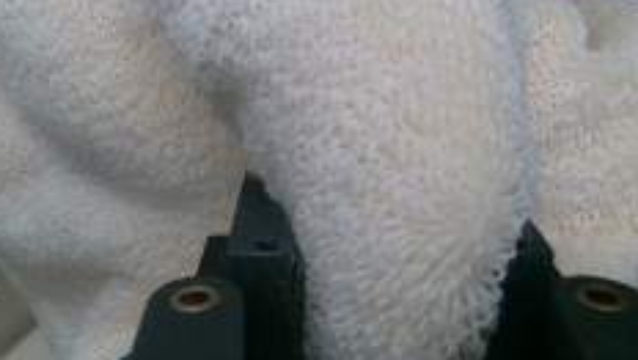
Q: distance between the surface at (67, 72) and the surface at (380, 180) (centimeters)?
Straight line: 5 cm.
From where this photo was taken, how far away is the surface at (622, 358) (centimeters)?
Close to 6 cm.
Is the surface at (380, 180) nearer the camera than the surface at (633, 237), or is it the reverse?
I'd say the surface at (380, 180).
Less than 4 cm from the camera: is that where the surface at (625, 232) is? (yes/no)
No
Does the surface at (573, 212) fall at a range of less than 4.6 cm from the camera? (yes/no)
No
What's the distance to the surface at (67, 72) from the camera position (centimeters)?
I'd estimate 9 cm.
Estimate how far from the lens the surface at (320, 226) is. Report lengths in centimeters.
8 cm from the camera.
